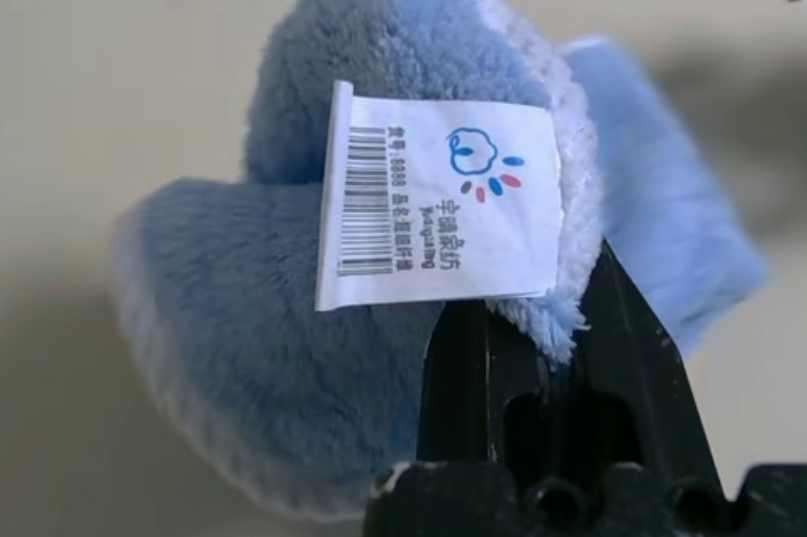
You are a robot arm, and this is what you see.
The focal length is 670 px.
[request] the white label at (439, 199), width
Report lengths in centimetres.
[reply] I'd put it at 3.7 cm.
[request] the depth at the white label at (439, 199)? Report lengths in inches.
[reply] 4.1 in or so.
